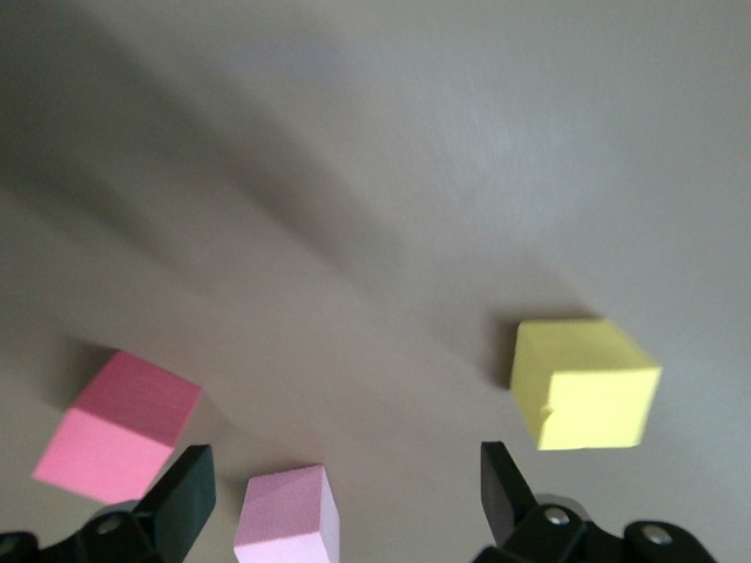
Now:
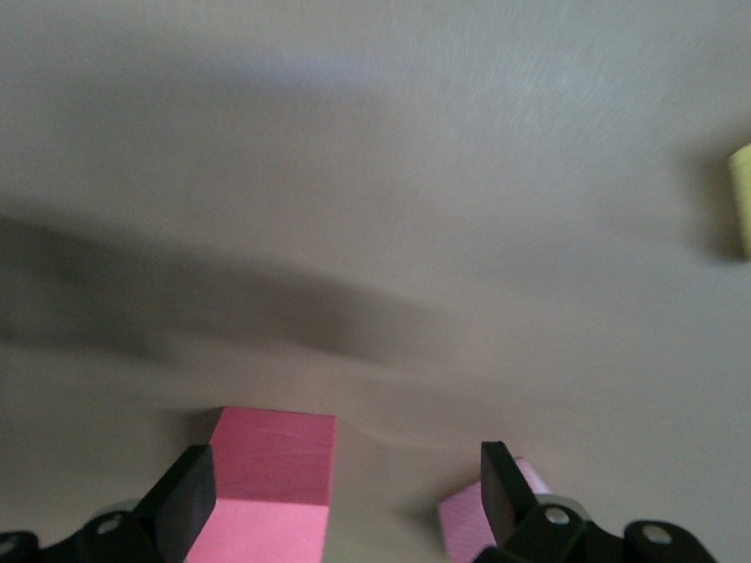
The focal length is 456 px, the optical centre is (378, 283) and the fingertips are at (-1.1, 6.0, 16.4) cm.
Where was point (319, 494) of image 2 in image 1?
[169, 438]
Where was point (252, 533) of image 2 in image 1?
[105, 450]
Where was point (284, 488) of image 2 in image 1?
[145, 426]
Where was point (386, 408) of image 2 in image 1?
[242, 396]
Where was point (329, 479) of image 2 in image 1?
[180, 430]
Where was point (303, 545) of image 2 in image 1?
[138, 471]
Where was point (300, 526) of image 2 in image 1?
[144, 456]
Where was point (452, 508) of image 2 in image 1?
[258, 483]
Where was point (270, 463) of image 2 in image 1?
[141, 406]
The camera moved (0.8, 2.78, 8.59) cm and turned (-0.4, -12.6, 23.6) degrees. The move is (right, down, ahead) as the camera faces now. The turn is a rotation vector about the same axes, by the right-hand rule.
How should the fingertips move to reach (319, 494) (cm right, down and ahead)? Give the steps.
In image 1: (169, 438)
Lens distortion: small
With the camera's turn undone = (169, 438) rotated by (0.4, 12.6, -23.6) degrees = (351, 473)
Parallax in x = 351 - 319 = 32 px
Pixels from centre = 351 - 378 = -27 px
Depth = (focal length · move right - pixels from centre · move ahead) / parallax = (456 · 0.8 - (-27) · 8.59) / 32 = (364.8 - (-231.93)) / 32 = 596.73 / 32 = 18.6 cm
Right of the camera = (x - centre x) · depth / focal length = (319 - 378) · 18.6 / 456 = -2.4 cm
Down from the camera = (y - centre y) · depth / focal length = (494 - 283) · 18.6 / 456 = 8.6 cm
From the fingertips = (right, down, depth) - fingertips = (-2.4, 8.6, 18.6) - (-1.1, 6.0, 16.4) = (-1.3, 2.6, 2.2) cm
Between the fingers? no
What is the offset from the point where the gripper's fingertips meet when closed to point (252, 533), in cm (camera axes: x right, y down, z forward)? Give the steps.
In image 1: (105, 450)
Lens distortion: small
With the camera's turn undone = (105, 450) rotated by (0.4, 12.6, -23.6) degrees = (303, 501)
Parallax in x = 303 - 252 = 51 px
Pixels from centre = 303 - 378 = -75 px
Depth = (focal length · move right - pixels from centre · move ahead) / parallax = (456 · 0.8 - (-75) · 8.59) / 51 = (364.8 - (-644.25)) / 51 = 1009.05 / 51 = 19.8 cm
Right of the camera = (x - centre x) · depth / focal length = (252 - 378) · 19.8 / 456 = -5.5 cm
Down from the camera = (y - centre y) · depth / focal length = (533 - 283) · 19.8 / 456 = 10.9 cm
From the fingertips = (right, down, depth) - fingertips = (-5.5, 10.9, 19.8) - (-1.1, 6.0, 16.4) = (-4.4, 4.9, 3.4) cm
Between the fingers? no
